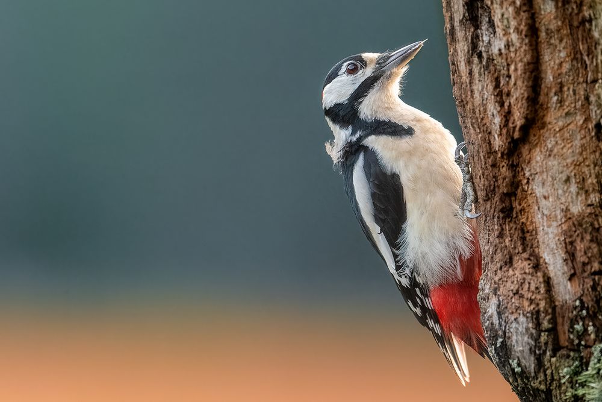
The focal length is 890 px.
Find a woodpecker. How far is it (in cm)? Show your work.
Pixel: (409, 197)
Opposite edges: (356, 55), (469, 380)
Span in the image = √((469 - 356)² + (380 - 55)²) = 344 px
Actual span ≈ 20.0 cm
Depth = focal length × actual span / span in the image = 890 × 20.0 / 344 = 51.7 cm
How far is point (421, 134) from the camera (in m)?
0.507
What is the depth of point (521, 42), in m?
0.372
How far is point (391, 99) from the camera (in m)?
0.542
